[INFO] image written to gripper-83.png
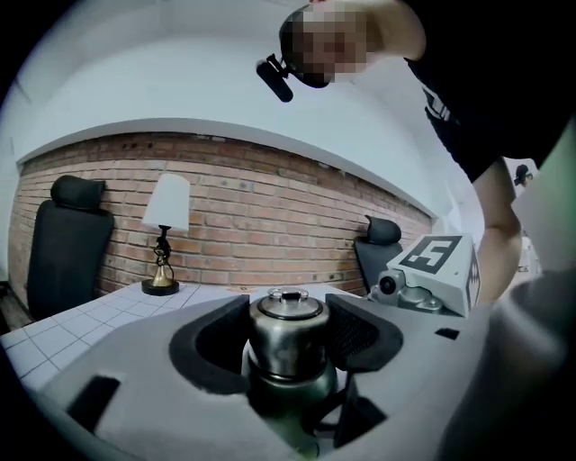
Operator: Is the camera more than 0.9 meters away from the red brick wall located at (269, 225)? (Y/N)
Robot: N
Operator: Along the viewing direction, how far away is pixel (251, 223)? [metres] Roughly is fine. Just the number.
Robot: 0.59
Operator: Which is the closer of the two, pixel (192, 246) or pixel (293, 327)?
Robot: pixel (293, 327)
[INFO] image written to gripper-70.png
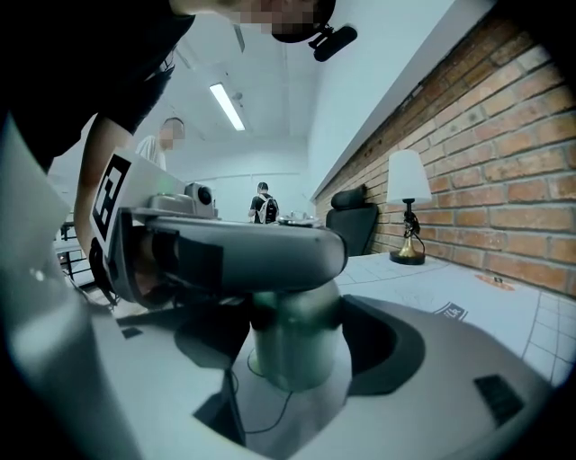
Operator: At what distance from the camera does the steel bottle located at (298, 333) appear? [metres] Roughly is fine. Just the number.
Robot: 0.07
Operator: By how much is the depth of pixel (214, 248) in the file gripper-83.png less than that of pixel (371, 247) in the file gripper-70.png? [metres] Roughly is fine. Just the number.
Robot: 0.33
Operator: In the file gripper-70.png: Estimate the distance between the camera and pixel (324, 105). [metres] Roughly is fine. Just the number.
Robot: 1.32
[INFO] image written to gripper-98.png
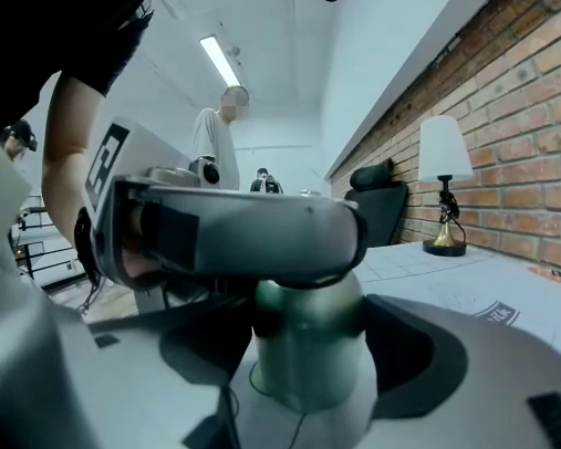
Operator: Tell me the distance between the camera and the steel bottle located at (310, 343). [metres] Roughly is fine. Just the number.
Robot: 0.07
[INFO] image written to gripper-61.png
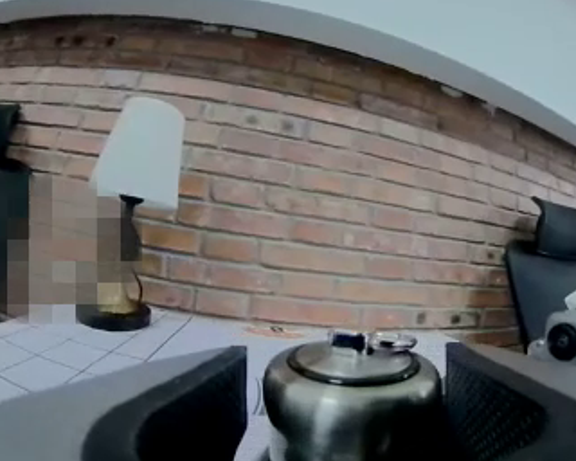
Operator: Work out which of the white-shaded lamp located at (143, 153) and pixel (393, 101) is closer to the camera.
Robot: white-shaded lamp located at (143, 153)
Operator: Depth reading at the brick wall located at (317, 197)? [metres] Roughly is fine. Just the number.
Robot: 0.61
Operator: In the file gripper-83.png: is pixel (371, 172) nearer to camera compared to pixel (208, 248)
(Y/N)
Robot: N
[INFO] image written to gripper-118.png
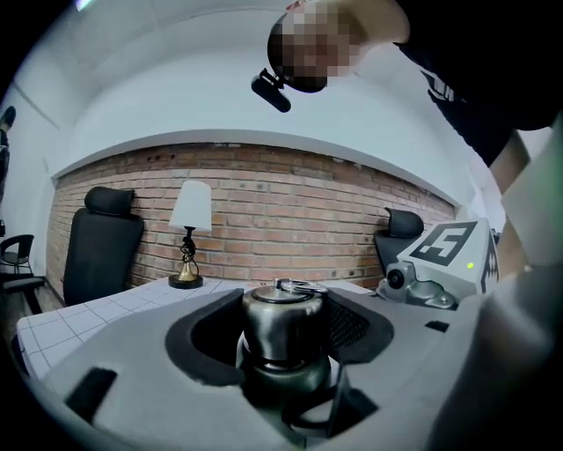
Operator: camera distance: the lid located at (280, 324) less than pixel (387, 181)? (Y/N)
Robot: Y
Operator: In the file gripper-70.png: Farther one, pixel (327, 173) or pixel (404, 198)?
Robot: pixel (327, 173)
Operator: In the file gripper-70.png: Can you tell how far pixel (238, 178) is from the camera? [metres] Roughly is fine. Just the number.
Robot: 3.45
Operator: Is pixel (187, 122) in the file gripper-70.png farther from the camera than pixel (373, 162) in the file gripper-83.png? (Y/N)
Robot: Y
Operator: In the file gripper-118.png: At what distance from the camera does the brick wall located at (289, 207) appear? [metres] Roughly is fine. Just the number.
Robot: 0.64
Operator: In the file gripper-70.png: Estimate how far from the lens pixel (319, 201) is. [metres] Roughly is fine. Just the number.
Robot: 2.84
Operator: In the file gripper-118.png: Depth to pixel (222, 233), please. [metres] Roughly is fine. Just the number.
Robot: 0.57
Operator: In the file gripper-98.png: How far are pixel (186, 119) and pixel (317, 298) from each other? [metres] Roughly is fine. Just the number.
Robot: 4.95
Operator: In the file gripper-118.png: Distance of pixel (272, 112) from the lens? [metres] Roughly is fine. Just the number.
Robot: 0.57
